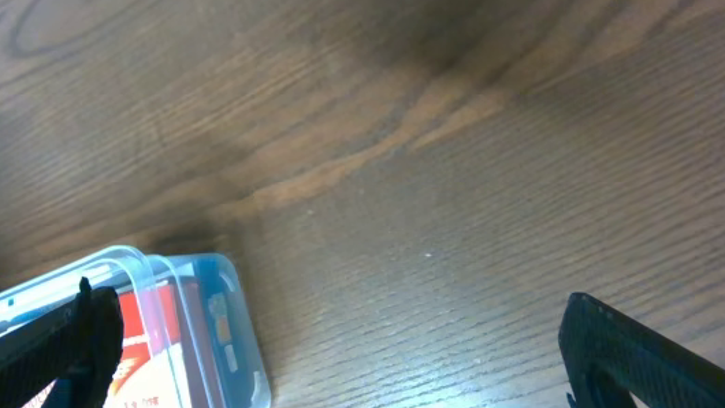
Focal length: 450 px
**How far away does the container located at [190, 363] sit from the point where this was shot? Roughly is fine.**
About 25 cm

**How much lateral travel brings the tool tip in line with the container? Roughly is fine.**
8 cm to the left

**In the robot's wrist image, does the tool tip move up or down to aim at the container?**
Down

